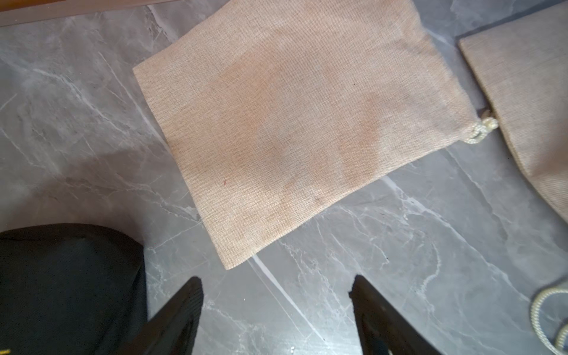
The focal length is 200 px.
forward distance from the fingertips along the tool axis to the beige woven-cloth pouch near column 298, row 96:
12.9 cm.
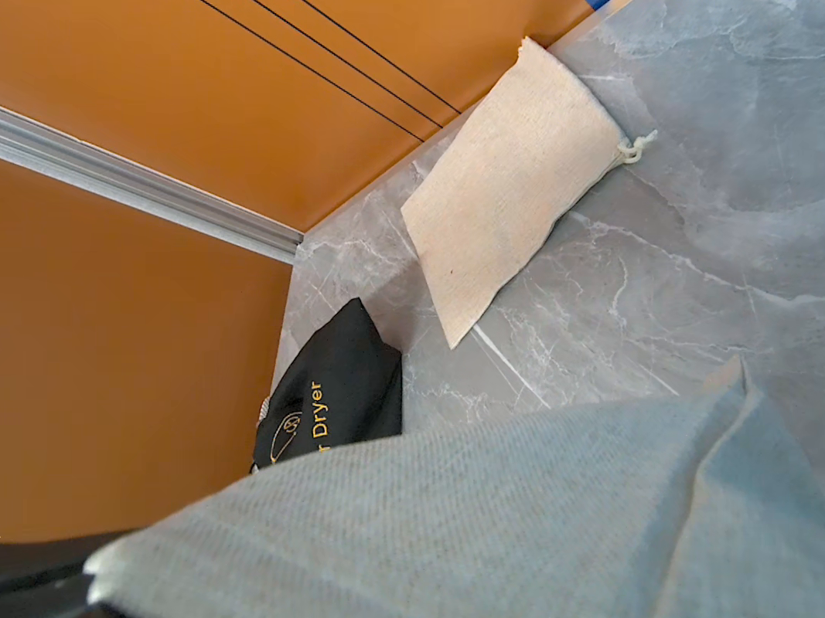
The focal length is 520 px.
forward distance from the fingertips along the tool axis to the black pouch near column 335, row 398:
31.1 cm.
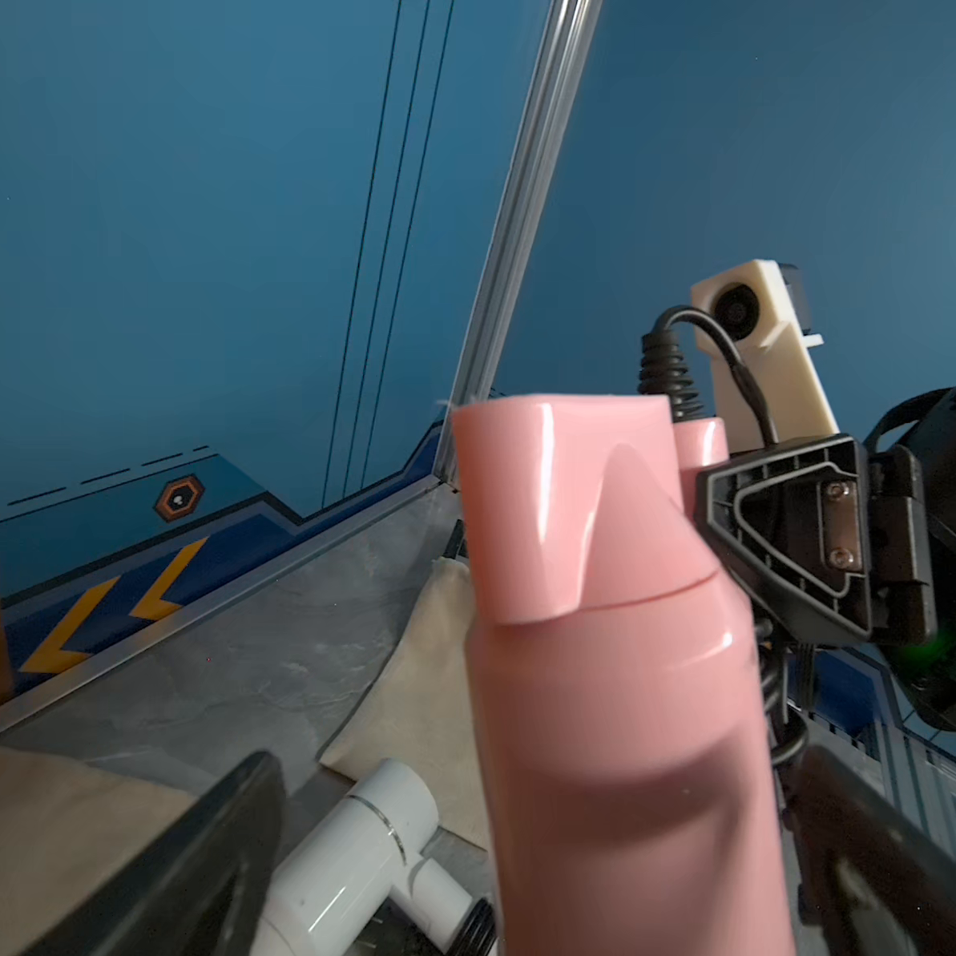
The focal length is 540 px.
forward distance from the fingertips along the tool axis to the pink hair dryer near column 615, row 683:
0.6 cm.
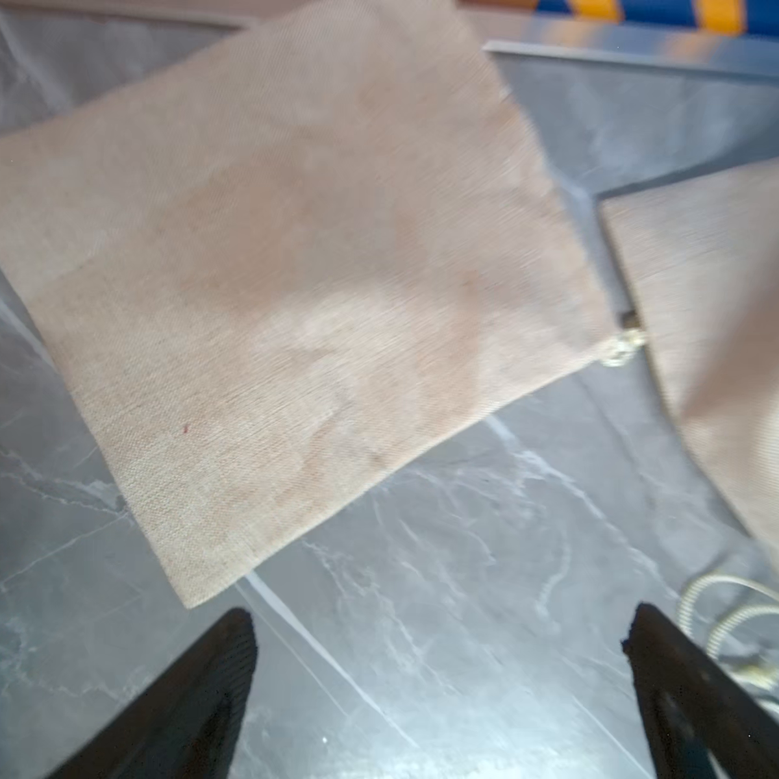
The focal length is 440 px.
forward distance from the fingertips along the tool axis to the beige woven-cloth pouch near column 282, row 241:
15.1 cm.
